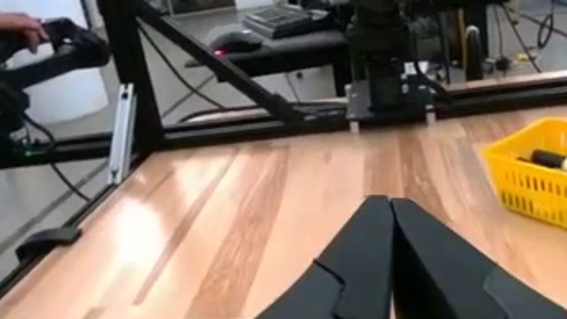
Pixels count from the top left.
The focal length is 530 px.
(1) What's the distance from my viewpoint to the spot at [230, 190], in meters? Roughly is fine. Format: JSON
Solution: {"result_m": 0.64}
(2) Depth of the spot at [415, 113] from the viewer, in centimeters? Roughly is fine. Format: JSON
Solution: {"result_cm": 73}
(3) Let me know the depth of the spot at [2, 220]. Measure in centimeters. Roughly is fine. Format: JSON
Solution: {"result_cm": 281}
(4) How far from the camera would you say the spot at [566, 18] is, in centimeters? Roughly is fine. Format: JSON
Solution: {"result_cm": 504}
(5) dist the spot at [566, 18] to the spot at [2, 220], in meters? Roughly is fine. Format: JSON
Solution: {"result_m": 5.10}
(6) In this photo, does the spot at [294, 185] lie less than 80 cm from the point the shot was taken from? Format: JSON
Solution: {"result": true}
